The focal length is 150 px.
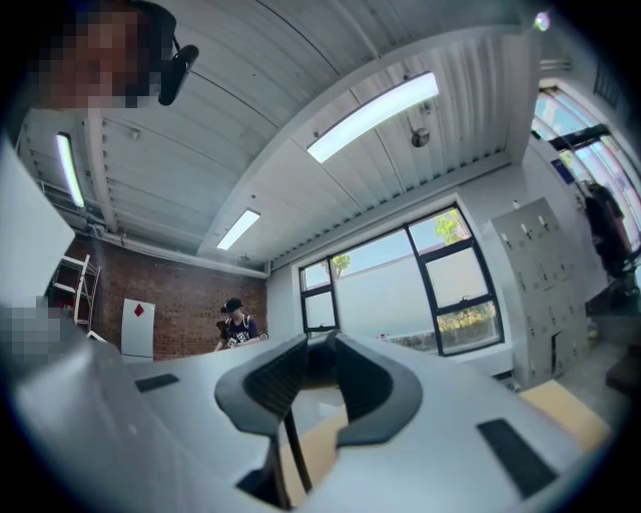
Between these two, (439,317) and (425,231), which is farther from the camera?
(425,231)

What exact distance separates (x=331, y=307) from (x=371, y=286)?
3.074 ft

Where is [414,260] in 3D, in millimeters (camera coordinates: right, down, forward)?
(1449, -12, 2186)

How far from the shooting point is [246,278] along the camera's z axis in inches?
144.30

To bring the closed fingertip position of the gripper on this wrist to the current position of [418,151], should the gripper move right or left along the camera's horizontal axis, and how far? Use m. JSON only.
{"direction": "right", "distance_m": 1.176}

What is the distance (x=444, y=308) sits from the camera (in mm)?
1771

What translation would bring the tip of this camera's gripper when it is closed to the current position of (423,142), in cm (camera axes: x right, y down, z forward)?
(88.8, -109.2, 87.3)

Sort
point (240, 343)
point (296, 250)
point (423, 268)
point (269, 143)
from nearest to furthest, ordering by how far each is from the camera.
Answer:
point (269, 143), point (240, 343), point (423, 268), point (296, 250)

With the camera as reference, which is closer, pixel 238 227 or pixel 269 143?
pixel 269 143

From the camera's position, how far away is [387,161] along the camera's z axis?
1586 mm

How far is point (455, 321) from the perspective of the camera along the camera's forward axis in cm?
163.3

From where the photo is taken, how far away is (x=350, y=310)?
2691mm

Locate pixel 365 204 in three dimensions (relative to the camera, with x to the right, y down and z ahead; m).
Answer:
(0.685, -0.910, 2.322)

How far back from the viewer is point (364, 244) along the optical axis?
9.174 feet

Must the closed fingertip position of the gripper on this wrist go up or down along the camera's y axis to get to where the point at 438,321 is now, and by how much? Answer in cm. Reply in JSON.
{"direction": "down", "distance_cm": 81.6}

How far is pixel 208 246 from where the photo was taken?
9.217 feet

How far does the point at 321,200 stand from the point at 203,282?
9.772 feet

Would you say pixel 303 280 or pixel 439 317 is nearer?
pixel 439 317

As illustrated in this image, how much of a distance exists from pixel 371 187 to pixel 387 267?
130.6 centimetres

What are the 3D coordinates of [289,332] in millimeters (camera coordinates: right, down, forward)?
(-737, 1597, 3151)

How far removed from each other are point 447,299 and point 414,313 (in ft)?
1.741

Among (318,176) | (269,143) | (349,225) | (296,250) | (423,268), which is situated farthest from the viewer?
(296,250)

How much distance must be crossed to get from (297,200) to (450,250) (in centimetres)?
239.6

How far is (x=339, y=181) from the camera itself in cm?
184.4

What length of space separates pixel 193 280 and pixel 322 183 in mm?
3178

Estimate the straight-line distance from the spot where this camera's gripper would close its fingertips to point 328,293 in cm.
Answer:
304.0

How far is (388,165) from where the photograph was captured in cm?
164.3
